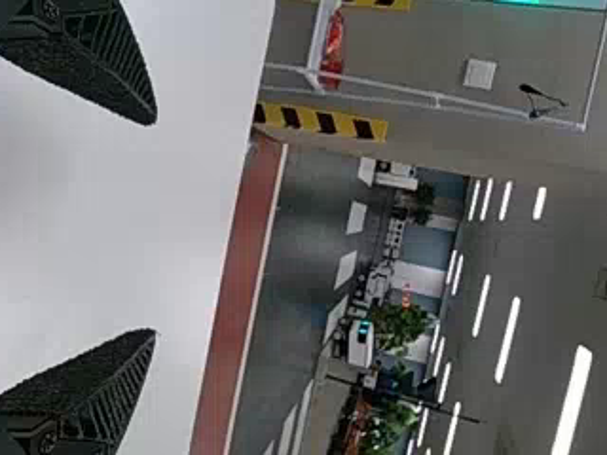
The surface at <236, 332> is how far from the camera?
3.03 meters

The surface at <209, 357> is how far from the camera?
2.71 meters

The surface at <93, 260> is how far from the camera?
0.30 meters

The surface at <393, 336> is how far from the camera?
8.70 meters

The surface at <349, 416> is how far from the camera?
11.80 meters

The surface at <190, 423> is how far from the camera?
0.51 meters

